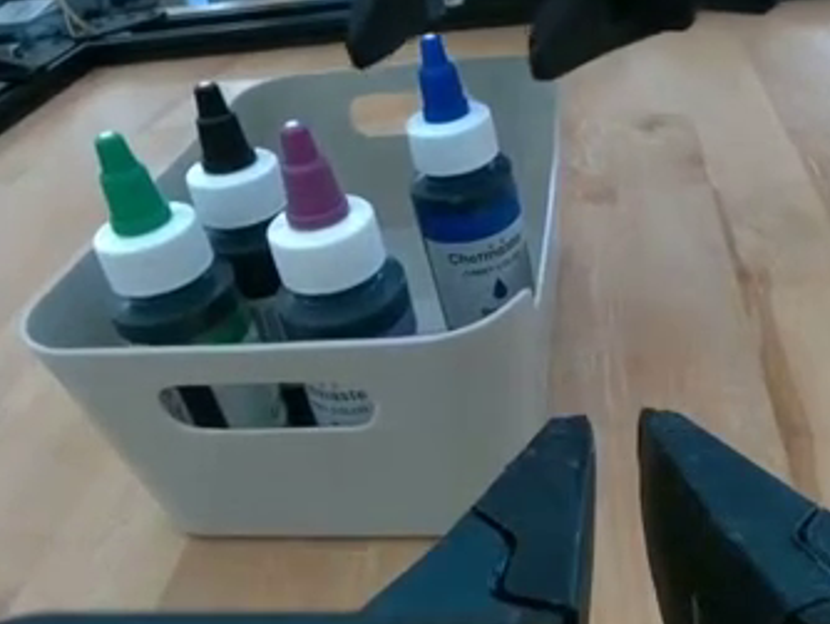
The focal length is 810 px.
> Working leftmost-first in the camera view, which should be grasped before the other, the blue-tipped bottle seen at (463,192) or the green-tipped bottle seen at (175,307)?
the green-tipped bottle
> Does moving the green-tipped bottle seen at (175,307) to the image centre require decreasing its x-coordinate?
no
